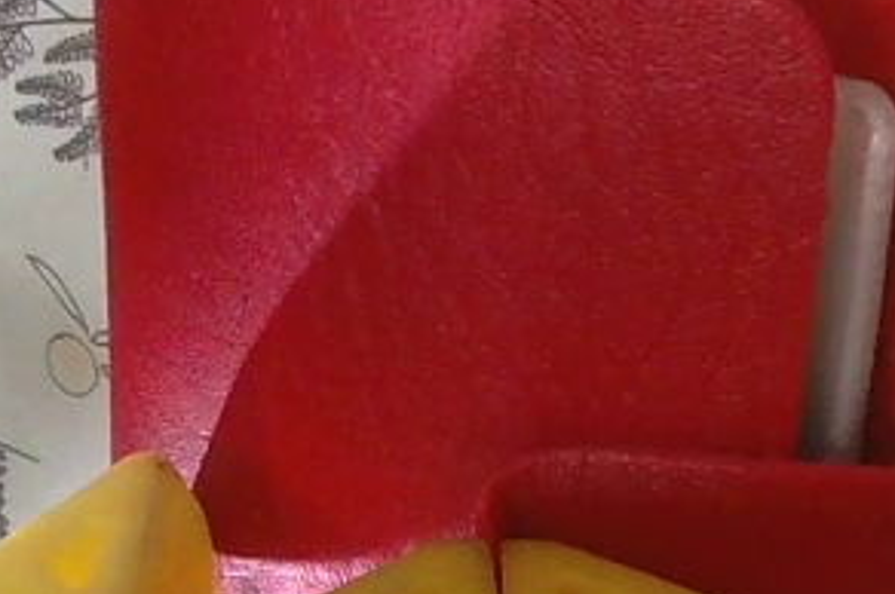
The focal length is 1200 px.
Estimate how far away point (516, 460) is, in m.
0.087
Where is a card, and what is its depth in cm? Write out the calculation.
Location: (853, 270)
Edge pixels: (834, 461), (872, 84)
Size in the image = sqrt((872 - 834)^2 + (461 - 84)^2) = 379 px
Physical size: about 2.7 cm
Depth = focal length * physical size / size in the image = 1200 * 2.7 / 379 = 8.5 cm
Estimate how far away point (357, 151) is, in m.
0.092
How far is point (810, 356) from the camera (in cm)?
8.2
